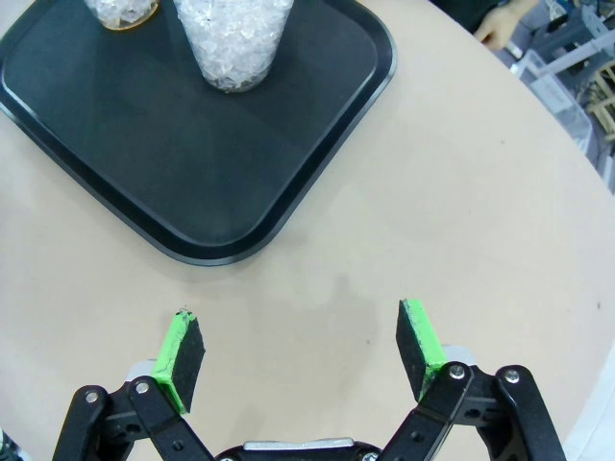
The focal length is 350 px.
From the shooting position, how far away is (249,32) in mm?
166

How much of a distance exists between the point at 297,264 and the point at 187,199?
3.62 inches

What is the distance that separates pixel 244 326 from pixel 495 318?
21.8 centimetres

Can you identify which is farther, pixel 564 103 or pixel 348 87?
pixel 564 103

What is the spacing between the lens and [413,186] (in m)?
0.271

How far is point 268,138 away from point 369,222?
98 mm

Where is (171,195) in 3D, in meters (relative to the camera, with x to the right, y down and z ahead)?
(-0.098, -0.032, 0.236)

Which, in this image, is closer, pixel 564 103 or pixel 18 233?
pixel 18 233

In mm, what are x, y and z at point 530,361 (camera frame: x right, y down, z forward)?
(224, 122, 285)

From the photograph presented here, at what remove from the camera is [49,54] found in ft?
0.722

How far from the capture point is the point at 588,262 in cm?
30.7

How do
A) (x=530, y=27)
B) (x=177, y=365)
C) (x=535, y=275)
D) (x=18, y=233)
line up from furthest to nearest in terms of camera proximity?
1. (x=530, y=27)
2. (x=535, y=275)
3. (x=18, y=233)
4. (x=177, y=365)

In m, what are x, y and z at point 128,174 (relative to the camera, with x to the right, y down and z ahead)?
(-0.132, -0.048, 0.231)

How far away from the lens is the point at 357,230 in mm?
261

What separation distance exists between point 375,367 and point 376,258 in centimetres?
8.5

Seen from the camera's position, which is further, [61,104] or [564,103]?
[564,103]

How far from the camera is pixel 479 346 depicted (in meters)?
0.274

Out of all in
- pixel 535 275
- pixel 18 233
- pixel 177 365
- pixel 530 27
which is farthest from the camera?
pixel 530 27

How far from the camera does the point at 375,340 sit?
0.847 ft

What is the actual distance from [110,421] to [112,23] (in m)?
0.295

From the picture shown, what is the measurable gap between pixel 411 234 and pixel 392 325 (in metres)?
0.073

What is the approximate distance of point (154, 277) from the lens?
0.233 meters

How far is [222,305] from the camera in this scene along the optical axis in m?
0.241
